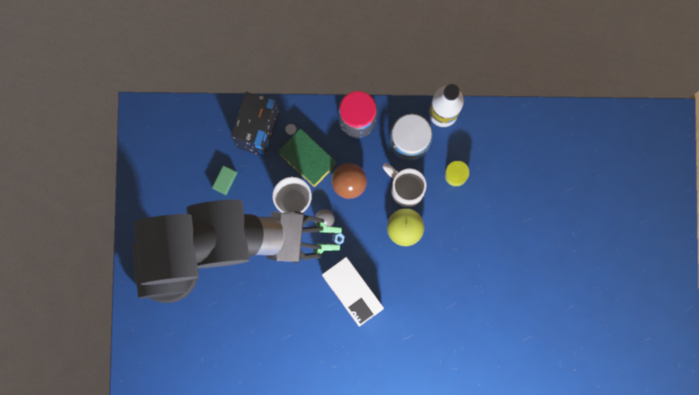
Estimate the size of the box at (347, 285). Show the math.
True size ≈ 12.6 cm
Endpoints: (334, 266), (371, 317)
Size in the image = √((371 − 334)² + (317 − 266)²) = 63 px
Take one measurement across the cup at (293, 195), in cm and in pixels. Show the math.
True size ≈ 7.8 cm
Endpoints: (273, 195), (311, 195)
Size in the image = 311 − 273 = 38 px
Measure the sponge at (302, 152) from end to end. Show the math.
True size ≈ 10.5 cm
Endpoints: (288, 139), (325, 174)
Size in the image = √((325 − 288)² + (174 − 139)²) = 51 px
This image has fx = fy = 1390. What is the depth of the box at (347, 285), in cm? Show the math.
Depth = focal length × true size / size in the image = 1390 × 12.6 / 63 = 278.0 cm
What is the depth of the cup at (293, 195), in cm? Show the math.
Depth = focal length × true size / size in the image = 1390 × 7.8 / 38 = 285.3 cm
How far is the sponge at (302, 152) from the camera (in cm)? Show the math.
Depth = focal length × true size / size in the image = 1390 × 10.5 / 51 = 286.2 cm
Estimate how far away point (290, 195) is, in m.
2.857
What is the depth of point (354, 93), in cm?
274.8
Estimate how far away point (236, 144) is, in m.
2.810
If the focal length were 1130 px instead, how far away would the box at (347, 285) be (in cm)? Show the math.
Depth = focal length × true size / size in the image = 1130 × 12.6 / 63 = 226.0 cm
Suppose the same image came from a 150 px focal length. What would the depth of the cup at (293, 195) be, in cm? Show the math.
Depth = focal length × true size / size in the image = 150 × 7.8 / 38 = 30.8 cm
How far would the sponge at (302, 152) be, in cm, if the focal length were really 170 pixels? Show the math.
Depth = focal length × true size / size in the image = 170 × 10.5 / 51 = 35.0 cm
